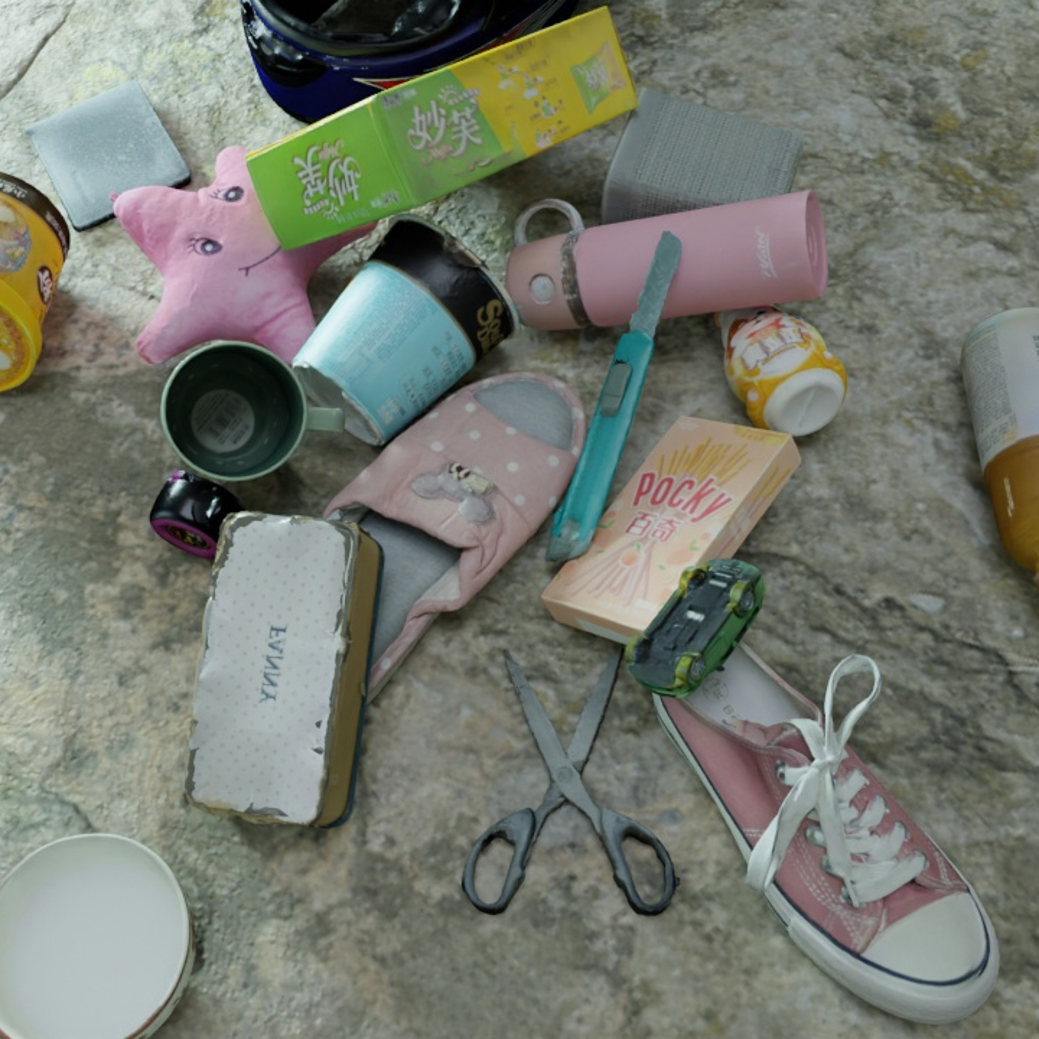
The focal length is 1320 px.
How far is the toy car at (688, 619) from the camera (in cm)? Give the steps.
Opposite edges: (746, 562), (651, 692)
Real size parallel to the image plane ≈ 8.6 cm
Apparent size = sqrt((746 - 651)^2 + (692 - 562)^2) = 161 px
Distance = focal length * real size / apparent size = 1320 * 8.6 / 161 = 70.5 cm
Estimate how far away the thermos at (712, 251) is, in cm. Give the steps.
Opposite edges: (506, 270), (828, 258)
Real size parallel to the image plane ≈ 20.5 cm
Apparent size = sqrt((828 - 506)^2 + (270 - 258)^2) = 322 px
Distance = focal length * real size / apparent size = 1320 * 20.5 / 322 = 84.0 cm
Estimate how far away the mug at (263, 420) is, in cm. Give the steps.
Opposite edges: (159, 413), (342, 413)
Real size parallel to the image plane ≈ 11.3 cm
Apparent size = 342 - 159 = 183 px
Distance = focal length * real size / apparent size = 1320 * 11.3 / 183 = 81.5 cm
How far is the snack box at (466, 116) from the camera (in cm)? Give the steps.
Opposite edges: (258, 203), (624, 57)
Real size parallel to the image plane ≈ 25.7 cm
Apparent size = sqrt((624 - 258)^2 + (203 - 57)^2) = 394 px
Distance = focal length * real size / apparent size = 1320 * 25.7 / 394 = 86.1 cm
